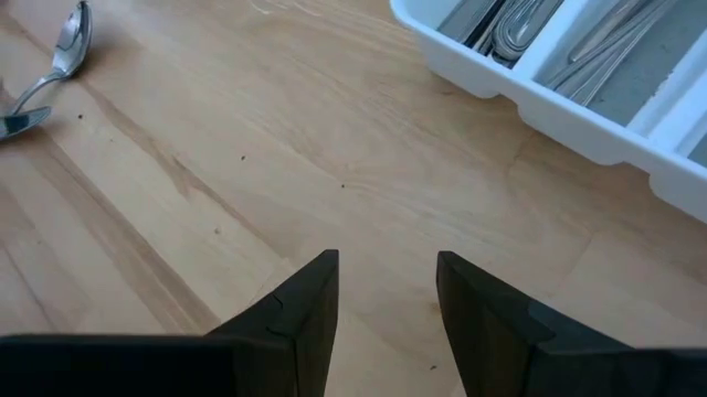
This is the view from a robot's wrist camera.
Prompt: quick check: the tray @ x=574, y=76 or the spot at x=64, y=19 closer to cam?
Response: the tray @ x=574, y=76

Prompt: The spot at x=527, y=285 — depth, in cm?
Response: 15.1 centimeters

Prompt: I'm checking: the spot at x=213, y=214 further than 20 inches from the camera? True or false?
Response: false

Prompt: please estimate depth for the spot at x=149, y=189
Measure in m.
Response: 0.219 meters

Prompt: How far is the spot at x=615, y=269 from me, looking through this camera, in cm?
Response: 14.4 centimeters

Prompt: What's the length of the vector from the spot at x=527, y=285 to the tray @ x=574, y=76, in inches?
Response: 3.7 inches

